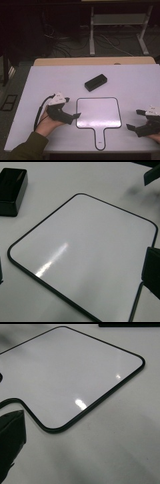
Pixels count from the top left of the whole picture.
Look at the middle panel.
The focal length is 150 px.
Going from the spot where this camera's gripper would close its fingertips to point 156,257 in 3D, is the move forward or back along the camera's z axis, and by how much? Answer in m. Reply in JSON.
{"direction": "back", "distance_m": 0.032}

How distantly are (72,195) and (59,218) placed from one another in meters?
0.087

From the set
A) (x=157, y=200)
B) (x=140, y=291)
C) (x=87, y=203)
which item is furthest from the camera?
(x=157, y=200)

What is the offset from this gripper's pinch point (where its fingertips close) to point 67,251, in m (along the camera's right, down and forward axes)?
(-0.010, 0.005, 0.082)

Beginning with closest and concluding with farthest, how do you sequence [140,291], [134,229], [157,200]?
[140,291]
[134,229]
[157,200]

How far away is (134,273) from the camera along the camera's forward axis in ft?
0.634

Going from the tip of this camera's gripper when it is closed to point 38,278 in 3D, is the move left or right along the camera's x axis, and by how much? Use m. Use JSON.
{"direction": "left", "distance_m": 0.040}

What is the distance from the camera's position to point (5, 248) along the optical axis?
182mm

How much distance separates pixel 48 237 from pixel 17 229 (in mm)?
50

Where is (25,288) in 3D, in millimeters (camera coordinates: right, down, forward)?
(-60, 52, 152)

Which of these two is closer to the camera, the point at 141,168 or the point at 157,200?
the point at 157,200

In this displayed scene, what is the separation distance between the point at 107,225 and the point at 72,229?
0.194 feet

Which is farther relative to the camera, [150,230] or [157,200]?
[157,200]

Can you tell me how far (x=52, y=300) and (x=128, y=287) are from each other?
0.089 metres

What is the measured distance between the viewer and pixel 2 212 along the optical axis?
21.5 centimetres

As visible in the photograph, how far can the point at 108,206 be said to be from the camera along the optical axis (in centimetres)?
28.7

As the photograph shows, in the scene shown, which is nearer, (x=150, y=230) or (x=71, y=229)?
(x=71, y=229)

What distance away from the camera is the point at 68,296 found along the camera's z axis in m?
0.155

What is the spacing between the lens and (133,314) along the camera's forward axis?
15.8 cm

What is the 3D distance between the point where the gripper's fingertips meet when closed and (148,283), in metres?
0.055

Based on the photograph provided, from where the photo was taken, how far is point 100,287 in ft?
0.558

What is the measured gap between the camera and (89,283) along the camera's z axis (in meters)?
0.170

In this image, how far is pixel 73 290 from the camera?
160 mm

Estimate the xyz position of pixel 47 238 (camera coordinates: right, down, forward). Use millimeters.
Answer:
(-47, -4, 204)

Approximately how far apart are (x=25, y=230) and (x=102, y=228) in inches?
4.81

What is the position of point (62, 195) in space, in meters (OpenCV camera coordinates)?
(-0.036, -0.094, 0.293)
